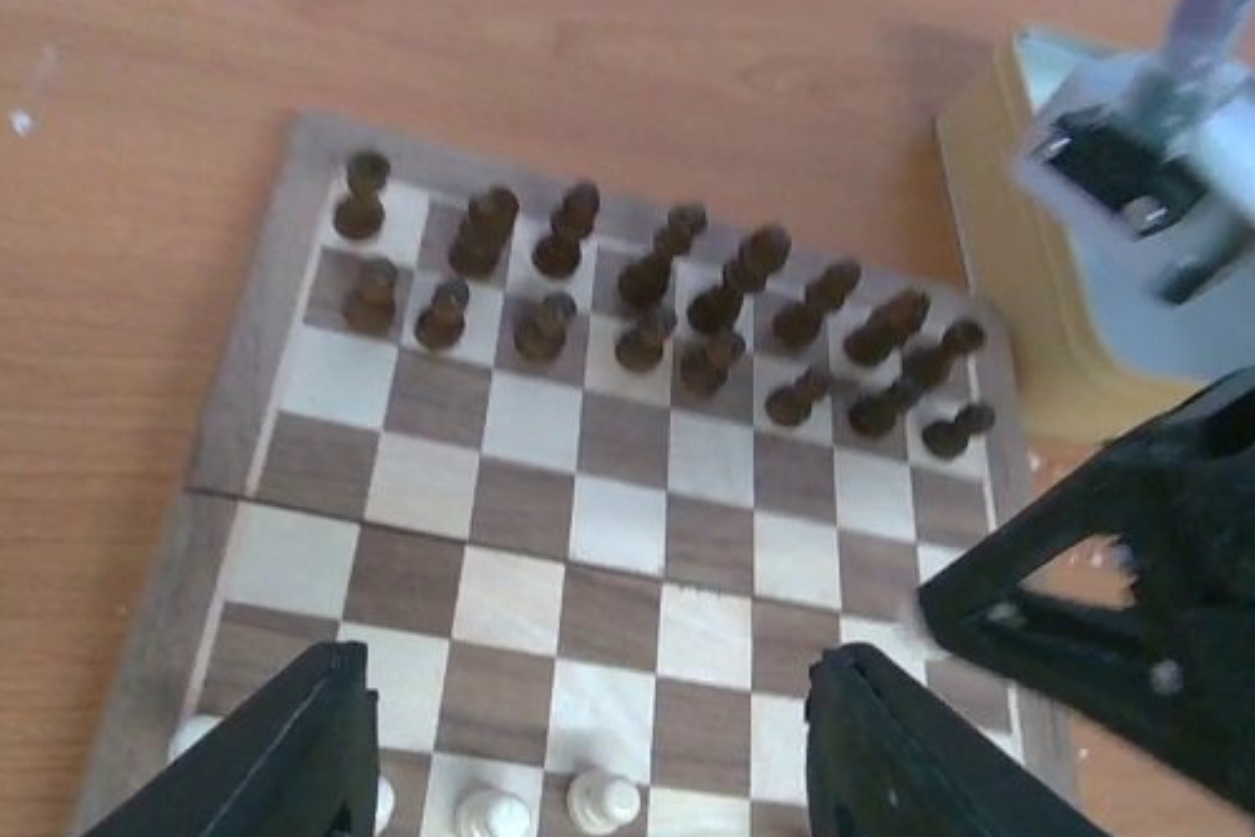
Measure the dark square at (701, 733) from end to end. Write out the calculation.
Physical size ≈ 2.8 cm
Opposite edges: (701, 686), (701, 790)
Apparent size = 790 − 686 = 104 px
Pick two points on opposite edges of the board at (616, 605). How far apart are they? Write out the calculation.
Physical size ≈ 28.4 cm
Opposite edges: (186, 483), (1061, 732)
Apparent size = √((1061 − 186)² + (732 − 483)²) = 910 px
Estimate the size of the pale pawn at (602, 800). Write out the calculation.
Physical size ≈ 1.9 cm
Opposite edges: (571, 816), (634, 785)
Apparent size = √((634 − 571)² + (816 − 785)²) = 70 px
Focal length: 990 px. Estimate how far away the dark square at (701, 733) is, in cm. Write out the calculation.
Distance from the camera = focal length × physical size / apparent size = 990 × 2.8 / 104 = 26.7 cm
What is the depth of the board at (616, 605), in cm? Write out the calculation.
Distance from the camera = focal length × physical size / apparent size = 990 × 28.4 / 910 = 30.9 cm
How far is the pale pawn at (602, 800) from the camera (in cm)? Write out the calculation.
Distance from the camera = focal length × physical size / apparent size = 990 × 1.9 / 70 = 26.9 cm
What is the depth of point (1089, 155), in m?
0.163
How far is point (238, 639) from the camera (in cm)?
25.7
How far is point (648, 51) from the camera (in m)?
0.446
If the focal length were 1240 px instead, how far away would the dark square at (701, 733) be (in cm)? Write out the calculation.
Distance from the camera = focal length × physical size / apparent size = 1240 × 2.8 / 104 = 33.4 cm
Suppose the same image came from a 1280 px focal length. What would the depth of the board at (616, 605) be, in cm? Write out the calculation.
Distance from the camera = focal length × physical size / apparent size = 1280 × 28.4 / 910 = 39.9 cm
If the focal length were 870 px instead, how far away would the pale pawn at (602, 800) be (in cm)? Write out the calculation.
Distance from the camera = focal length × physical size / apparent size = 870 × 1.9 / 70 = 23.6 cm
